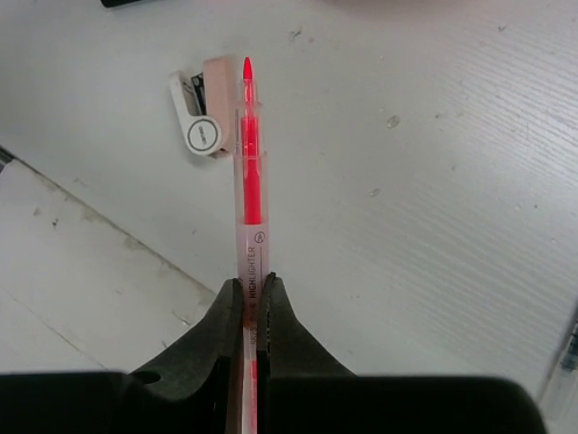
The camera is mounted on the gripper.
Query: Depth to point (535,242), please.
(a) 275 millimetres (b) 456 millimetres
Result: (a)
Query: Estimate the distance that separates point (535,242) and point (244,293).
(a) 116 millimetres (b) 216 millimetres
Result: (b)
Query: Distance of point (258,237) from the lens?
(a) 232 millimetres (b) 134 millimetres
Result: (b)
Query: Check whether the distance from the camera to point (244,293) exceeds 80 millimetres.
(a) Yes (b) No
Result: (a)
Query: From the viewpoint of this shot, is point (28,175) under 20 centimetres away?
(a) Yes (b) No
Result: (b)
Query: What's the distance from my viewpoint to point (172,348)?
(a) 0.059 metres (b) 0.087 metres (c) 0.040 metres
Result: (b)
